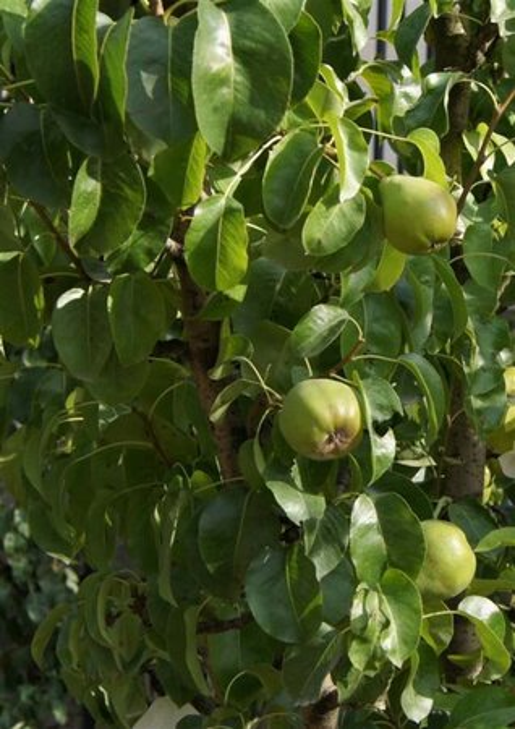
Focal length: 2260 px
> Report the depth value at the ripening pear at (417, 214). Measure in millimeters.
It's roughly 1567 millimeters from the lens.
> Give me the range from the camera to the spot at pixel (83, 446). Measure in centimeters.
183.4 centimeters.
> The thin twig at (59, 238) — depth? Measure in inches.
The thin twig at (59, 238) sits about 67.1 inches away.
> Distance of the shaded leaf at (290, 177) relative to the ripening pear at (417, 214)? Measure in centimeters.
Best guess: 9.4 centimeters.
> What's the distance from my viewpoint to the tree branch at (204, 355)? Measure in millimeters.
1703 millimeters or so.
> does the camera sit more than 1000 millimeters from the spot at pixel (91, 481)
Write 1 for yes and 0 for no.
1
